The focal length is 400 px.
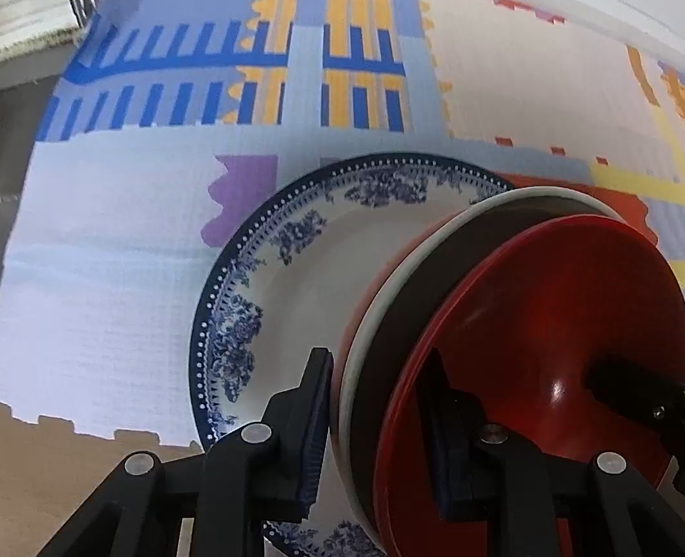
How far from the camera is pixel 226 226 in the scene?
0.673 feet

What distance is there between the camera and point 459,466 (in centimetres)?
7.0

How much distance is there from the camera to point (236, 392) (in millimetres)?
156

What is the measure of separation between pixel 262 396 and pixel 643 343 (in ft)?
0.504

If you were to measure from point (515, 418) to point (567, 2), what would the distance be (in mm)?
433

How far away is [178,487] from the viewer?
0.070 metres

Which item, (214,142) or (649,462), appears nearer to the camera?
(649,462)

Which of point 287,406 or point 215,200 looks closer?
point 287,406

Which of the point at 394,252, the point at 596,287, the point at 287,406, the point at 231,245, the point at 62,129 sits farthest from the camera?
the point at 62,129

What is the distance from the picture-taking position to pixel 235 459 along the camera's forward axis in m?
0.072

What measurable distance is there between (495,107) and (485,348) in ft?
0.684

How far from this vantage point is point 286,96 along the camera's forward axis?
0.788ft

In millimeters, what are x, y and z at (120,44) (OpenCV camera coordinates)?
(-188, -187, 246)

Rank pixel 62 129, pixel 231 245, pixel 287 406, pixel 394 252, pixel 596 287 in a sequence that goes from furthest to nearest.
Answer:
pixel 62 129, pixel 394 252, pixel 231 245, pixel 596 287, pixel 287 406

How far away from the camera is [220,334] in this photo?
16.1 centimetres

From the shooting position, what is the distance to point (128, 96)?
0.228m

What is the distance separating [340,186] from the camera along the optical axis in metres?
0.192

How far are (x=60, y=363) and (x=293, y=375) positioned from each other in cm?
13.2

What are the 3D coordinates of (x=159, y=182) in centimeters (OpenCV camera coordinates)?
(-10.8, -5.5, 21.0)

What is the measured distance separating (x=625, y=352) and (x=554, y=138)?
20.4cm

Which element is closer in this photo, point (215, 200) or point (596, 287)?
point (596, 287)

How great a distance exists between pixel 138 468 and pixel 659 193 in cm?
39.6

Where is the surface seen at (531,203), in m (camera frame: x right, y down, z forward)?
(0.055, -0.022, 0.105)
